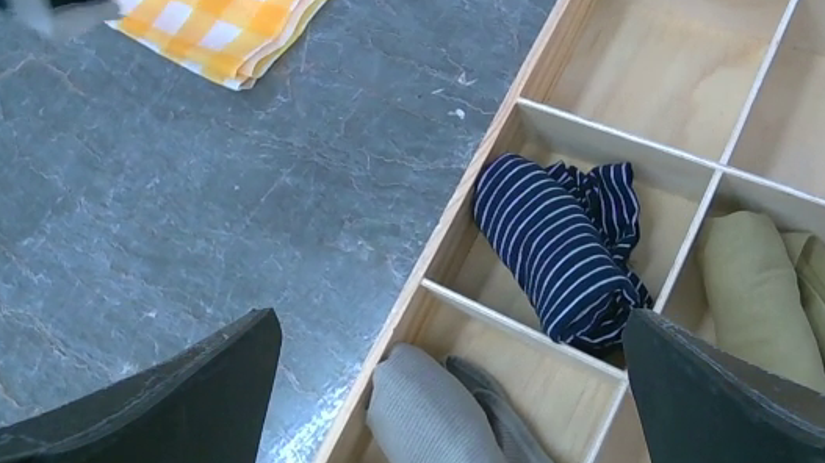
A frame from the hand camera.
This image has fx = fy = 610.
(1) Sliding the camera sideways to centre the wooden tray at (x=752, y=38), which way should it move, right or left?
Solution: Right
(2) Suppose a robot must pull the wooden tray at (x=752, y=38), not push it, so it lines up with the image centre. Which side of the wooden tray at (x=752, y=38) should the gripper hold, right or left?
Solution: Left
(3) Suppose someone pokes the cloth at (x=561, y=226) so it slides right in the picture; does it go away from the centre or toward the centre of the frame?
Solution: Away from the centre
